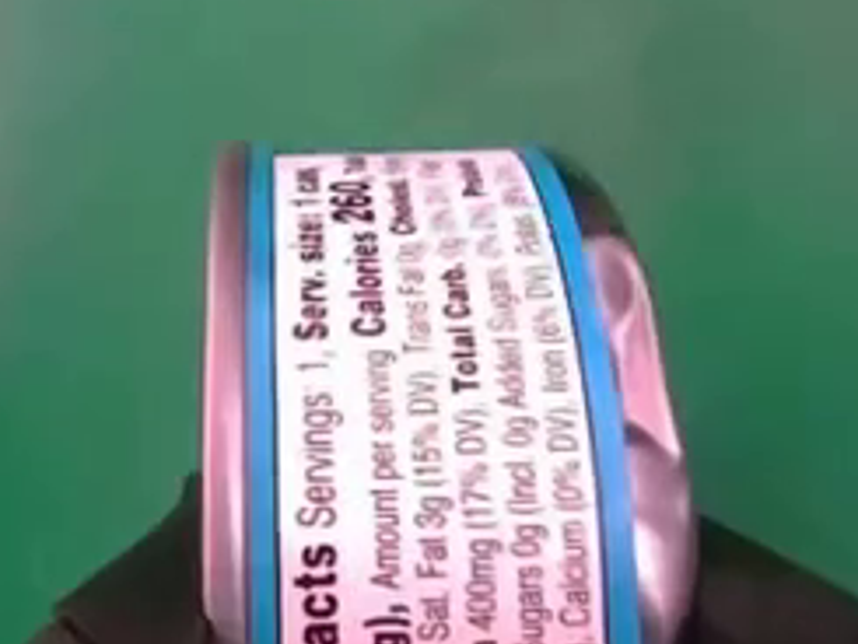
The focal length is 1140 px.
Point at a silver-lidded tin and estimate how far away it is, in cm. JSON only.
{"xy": [446, 481], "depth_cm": 8.0}
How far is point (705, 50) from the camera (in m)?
0.219
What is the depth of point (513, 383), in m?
0.084
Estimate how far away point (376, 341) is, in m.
0.086
